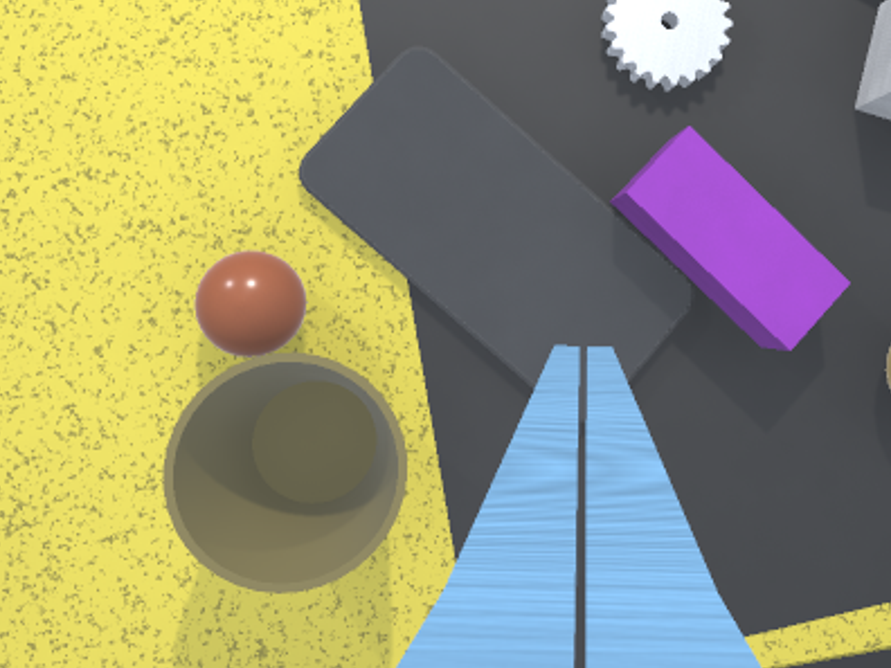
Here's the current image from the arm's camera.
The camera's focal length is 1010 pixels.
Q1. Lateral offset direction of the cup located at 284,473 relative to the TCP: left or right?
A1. Looks like left.

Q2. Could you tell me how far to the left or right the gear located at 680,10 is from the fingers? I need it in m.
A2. I'd say 0.039 m to the right.

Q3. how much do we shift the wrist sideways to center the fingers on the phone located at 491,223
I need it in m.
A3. Roughly 0.037 m to the left for the phone located at 491,223.

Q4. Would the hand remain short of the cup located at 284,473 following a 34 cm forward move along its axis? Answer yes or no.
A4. No.

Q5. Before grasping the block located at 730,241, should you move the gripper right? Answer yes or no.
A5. Yes.

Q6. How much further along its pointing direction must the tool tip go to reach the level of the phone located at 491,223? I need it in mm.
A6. Around 249 mm to go.

